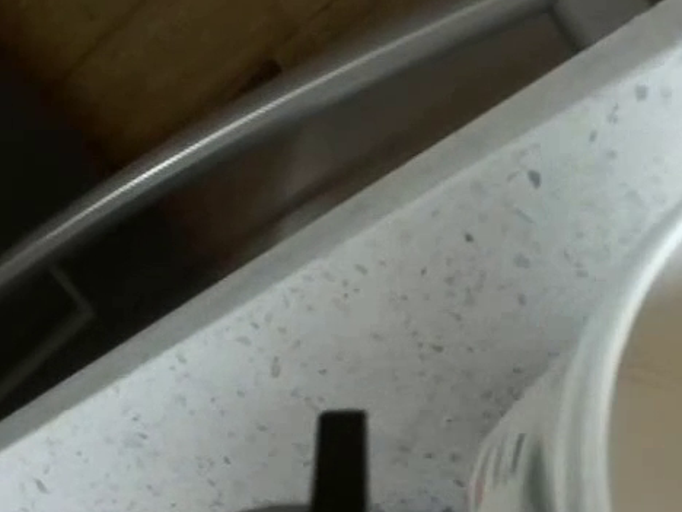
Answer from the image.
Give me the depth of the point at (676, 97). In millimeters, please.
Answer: The range from the camera to the point at (676, 97) is 207 millimeters.
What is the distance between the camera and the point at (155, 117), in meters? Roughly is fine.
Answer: The range from the camera to the point at (155, 117) is 1.38 meters.
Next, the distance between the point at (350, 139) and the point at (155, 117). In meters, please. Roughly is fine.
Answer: Measured point to point, the point at (350, 139) and the point at (155, 117) are 1.07 meters apart.
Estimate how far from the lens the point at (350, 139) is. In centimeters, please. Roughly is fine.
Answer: The point at (350, 139) sits 34 centimeters from the camera.
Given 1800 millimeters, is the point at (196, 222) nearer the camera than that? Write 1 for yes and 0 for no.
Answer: 1
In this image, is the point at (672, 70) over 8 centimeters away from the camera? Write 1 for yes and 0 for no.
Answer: 1
